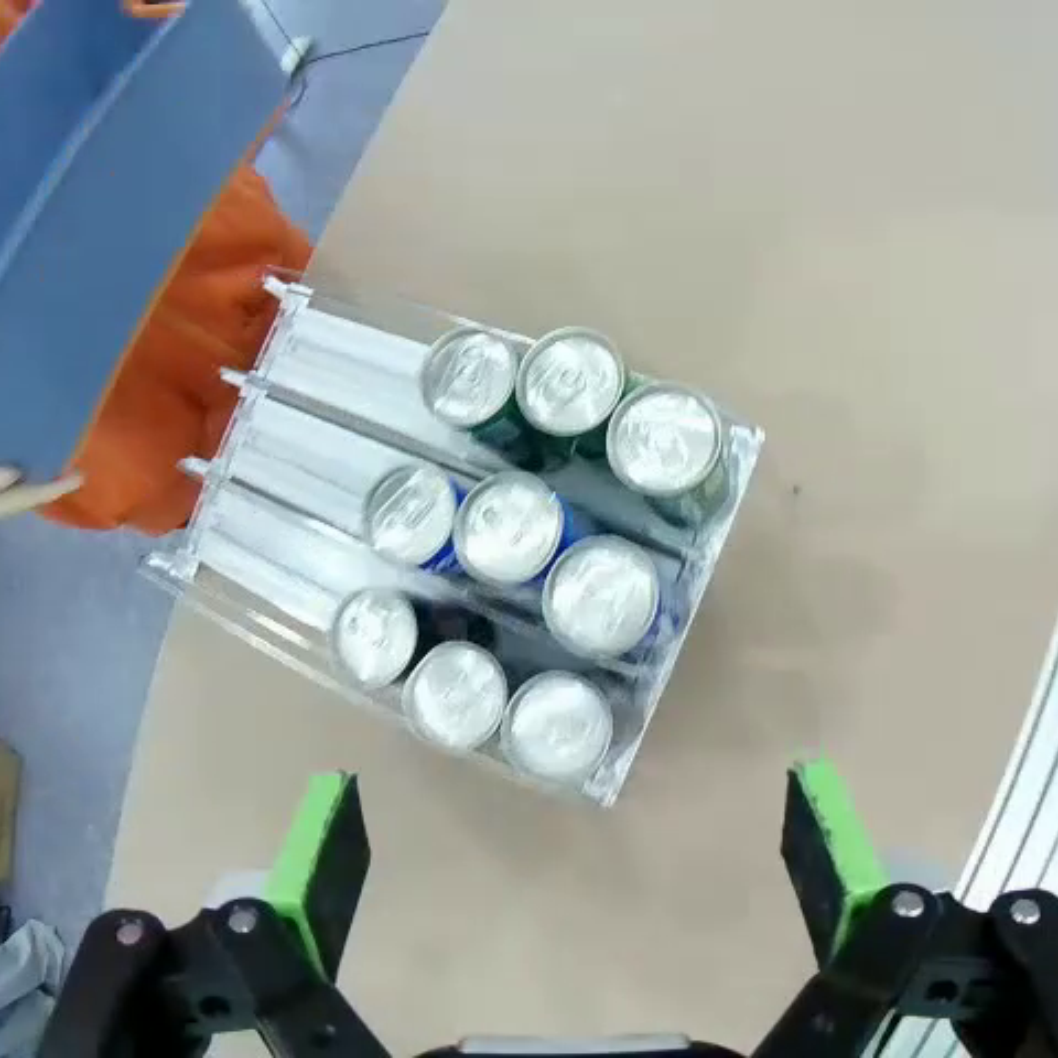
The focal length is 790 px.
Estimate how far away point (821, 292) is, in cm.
48.8
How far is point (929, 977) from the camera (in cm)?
8.7
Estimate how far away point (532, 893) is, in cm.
48.2
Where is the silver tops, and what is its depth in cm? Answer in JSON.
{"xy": [512, 532], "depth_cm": 36.6}
